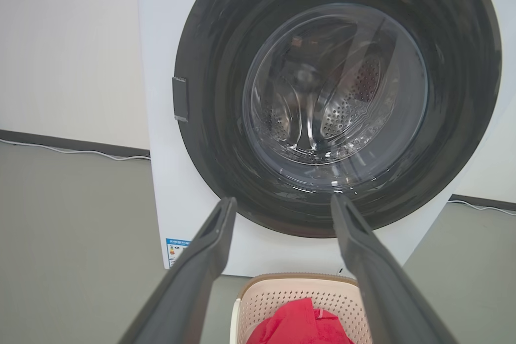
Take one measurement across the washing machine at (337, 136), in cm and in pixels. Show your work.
True size ≈ 54.9 cm
Opposite edges: (150, 136), (487, 136)
Apparent size = 487 − 150 = 337 px
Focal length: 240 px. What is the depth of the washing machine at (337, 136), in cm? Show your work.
Distance from the camera = focal length × true size ÷ apparent size = 240 × 54.9 ÷ 337 = 39.1 cm
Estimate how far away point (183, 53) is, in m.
0.315
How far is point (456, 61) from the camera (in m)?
0.325
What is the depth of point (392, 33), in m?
0.328
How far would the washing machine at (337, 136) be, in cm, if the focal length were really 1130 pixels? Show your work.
Distance from the camera = focal length × true size ÷ apparent size = 1130 × 54.9 ÷ 337 = 184.1 cm
